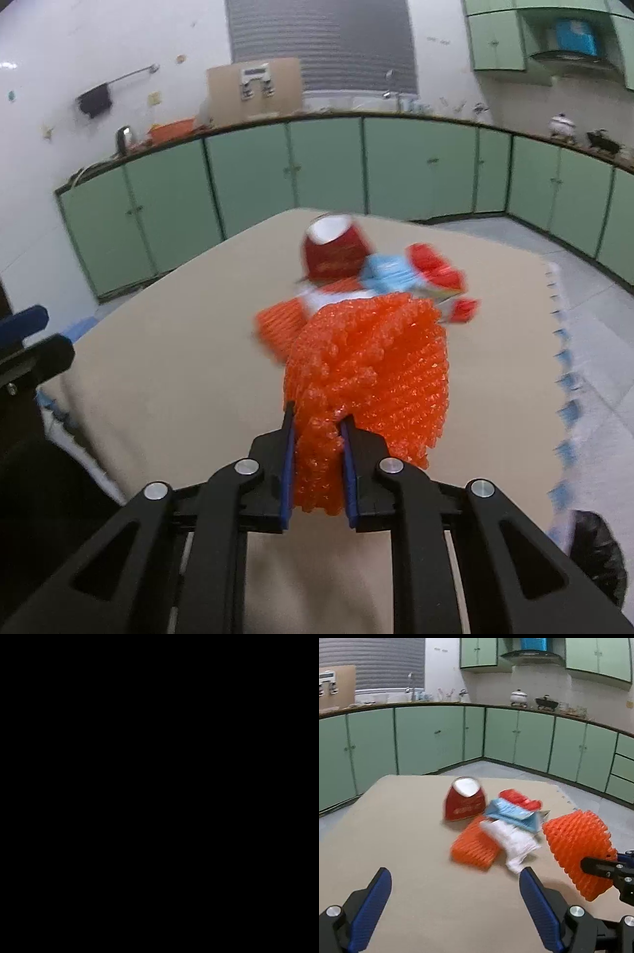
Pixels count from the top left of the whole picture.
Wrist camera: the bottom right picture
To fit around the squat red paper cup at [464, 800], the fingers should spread eight centimetres.
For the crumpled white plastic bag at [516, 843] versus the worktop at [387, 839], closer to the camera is the crumpled white plastic bag.
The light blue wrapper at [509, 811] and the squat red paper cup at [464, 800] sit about nine centimetres from each other.
